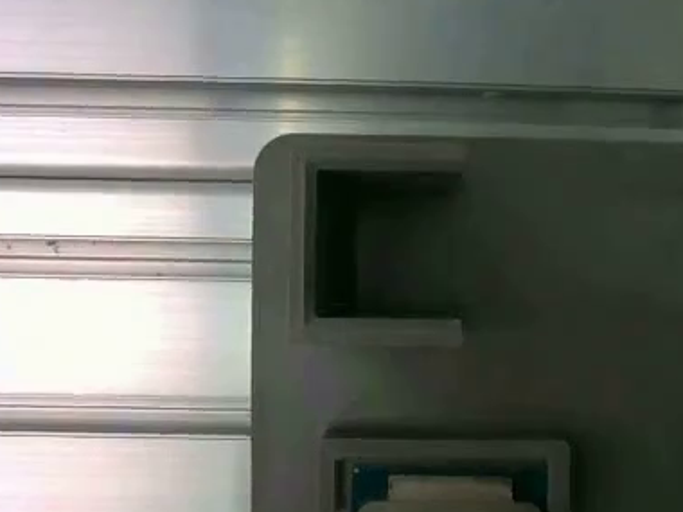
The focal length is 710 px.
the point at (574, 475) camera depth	0.167m
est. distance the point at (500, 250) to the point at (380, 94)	0.050m
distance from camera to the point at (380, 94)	0.181m
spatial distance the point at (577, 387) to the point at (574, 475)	0.022m
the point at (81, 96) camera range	0.187m
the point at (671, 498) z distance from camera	0.165m
